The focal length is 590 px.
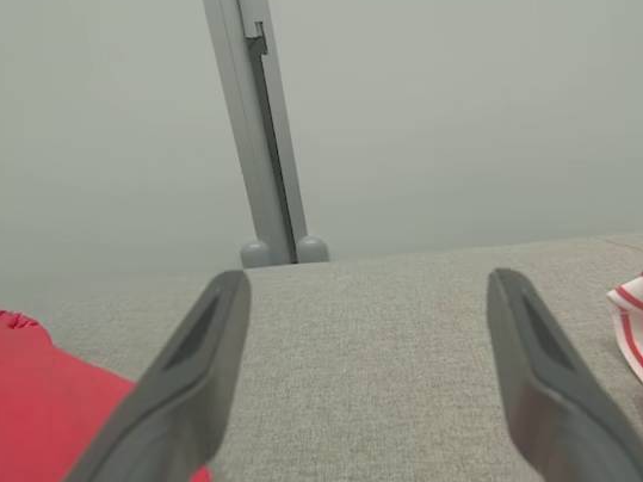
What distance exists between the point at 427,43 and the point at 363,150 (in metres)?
0.140

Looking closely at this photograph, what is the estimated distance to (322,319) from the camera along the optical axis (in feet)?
1.112

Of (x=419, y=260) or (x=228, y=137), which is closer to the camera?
(x=419, y=260)

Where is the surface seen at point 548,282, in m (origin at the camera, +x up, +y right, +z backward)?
(-0.025, 0.136, -0.349)

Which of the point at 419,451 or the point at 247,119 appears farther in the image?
the point at 247,119

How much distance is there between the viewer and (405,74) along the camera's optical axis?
2.105 ft

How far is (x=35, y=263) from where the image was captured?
0.795 metres

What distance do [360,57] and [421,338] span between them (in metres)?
0.417

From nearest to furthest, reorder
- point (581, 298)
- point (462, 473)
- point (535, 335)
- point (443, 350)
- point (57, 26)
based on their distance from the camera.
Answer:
point (535, 335)
point (462, 473)
point (443, 350)
point (581, 298)
point (57, 26)

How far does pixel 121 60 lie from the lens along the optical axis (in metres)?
0.666

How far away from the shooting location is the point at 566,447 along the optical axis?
7.2cm

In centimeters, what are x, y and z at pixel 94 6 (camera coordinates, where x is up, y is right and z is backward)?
(25.2, -24.4, -64.2)

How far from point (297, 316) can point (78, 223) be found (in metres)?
0.516

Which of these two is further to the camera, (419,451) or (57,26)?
(57,26)

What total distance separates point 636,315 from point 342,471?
0.145 metres

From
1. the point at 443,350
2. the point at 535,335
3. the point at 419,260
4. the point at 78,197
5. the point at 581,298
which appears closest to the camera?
the point at 535,335

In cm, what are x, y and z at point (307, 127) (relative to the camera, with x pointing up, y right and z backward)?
(13.2, -1.8, -68.3)

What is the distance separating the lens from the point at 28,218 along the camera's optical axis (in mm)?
766

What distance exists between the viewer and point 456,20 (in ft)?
2.002

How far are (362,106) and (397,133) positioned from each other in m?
0.051

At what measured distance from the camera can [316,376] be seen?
0.287m

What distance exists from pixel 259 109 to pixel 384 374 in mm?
472

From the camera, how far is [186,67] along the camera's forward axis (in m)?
0.665
